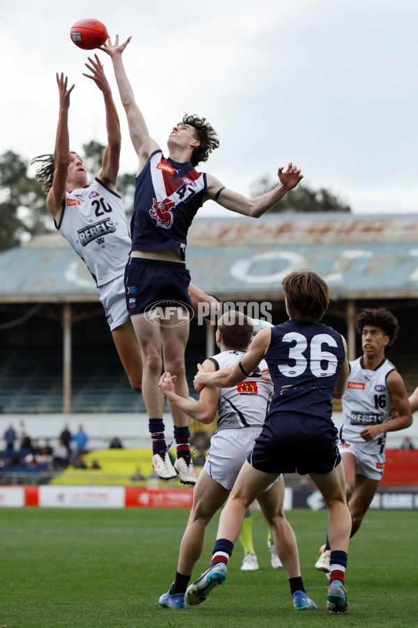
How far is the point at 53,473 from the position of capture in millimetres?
28734

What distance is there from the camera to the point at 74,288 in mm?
35062

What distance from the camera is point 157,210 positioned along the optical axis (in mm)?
7227

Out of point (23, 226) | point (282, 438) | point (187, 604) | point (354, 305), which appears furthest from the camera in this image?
point (23, 226)

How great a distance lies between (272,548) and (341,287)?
23236mm

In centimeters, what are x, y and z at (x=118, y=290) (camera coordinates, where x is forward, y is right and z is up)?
(792, -86, 23)

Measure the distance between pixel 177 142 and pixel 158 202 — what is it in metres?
0.75

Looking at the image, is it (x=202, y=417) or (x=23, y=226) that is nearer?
(x=202, y=417)

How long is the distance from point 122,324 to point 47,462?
916 inches

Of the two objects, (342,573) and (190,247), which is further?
(190,247)

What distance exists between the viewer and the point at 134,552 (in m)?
12.4

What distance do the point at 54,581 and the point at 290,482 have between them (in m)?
20.3

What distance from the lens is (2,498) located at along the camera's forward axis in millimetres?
25984

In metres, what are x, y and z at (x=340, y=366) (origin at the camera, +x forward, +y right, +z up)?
(6.33, 1.00, -0.41)

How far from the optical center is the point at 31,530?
53.9 feet

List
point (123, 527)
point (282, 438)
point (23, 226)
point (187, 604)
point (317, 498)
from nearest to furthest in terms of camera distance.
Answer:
1. point (282, 438)
2. point (187, 604)
3. point (123, 527)
4. point (317, 498)
5. point (23, 226)

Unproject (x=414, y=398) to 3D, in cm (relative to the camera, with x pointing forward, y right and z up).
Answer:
(920, 229, -94)

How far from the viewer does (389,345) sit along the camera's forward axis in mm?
10000

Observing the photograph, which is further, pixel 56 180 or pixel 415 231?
pixel 415 231

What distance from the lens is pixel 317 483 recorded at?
6402 millimetres

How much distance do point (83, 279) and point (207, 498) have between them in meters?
29.8

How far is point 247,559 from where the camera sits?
10.6m

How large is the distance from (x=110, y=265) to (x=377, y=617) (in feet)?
13.1
